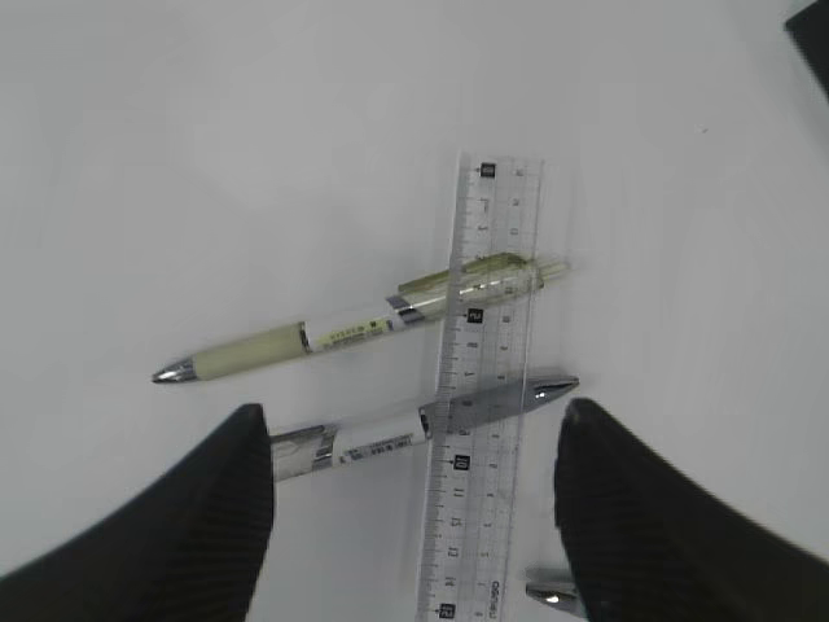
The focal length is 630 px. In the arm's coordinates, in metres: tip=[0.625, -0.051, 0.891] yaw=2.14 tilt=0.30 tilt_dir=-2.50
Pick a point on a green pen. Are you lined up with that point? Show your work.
Green pen: at (356, 324)
Spot straight below the gripper: (412, 323)
Gap right in the image ≈ -0.019 m
Gap up in the image ≈ -0.001 m
Image right, in the arm's axes = (cos(yaw), sin(yaw)) = (cos(2.14), sin(2.14)) = (-0.539, 0.842)
Image up, in the arm's axes = (-sin(yaw), cos(yaw)) = (-0.842, -0.539)
Move = gap right * image right + gap up * image up = -0.019 * (-0.539, 0.842) + (-0.001) * (-0.842, -0.539) = (0.011, -0.015) m
New position = tip + move = (0.625, -0.051) + (0.011, -0.015) = (0.636, -0.066) m
Length of the move = sqrt(0.011^2 + (-0.015)^2) = 0.019 m
Lined up (within 0.02 m)? 0.019 < 0.02, so yes
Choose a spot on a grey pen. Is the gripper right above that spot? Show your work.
Grey pen: at (428, 420)
Spot straight below the gripper: (412, 323)
Gap right in the image ≈ 0.005 m
Gap up in the image ≈ -0.034 m
Image right, in the arm's axes = (cos(yaw), sin(yaw)) = (cos(2.14), sin(2.14)) = (-0.539, 0.842)
Image up, in the arm's axes = (-sin(yaw), cos(yaw)) = (-0.842, -0.539)
Move = gap right * image right + gap up * image up = 0.005 * (-0.539, 0.842) + (-0.034) * (-0.842, -0.539) = (0.026, 0.023) m
New position = tip + move = (0.625, -0.051) + (0.026, 0.023) = (0.651, -0.028) m
Length of the move = sqrt(0.026^2 + 0.023^2) = 0.035 m
Lined up (within 0.02 m)? 0.035 >= 0.02, so no
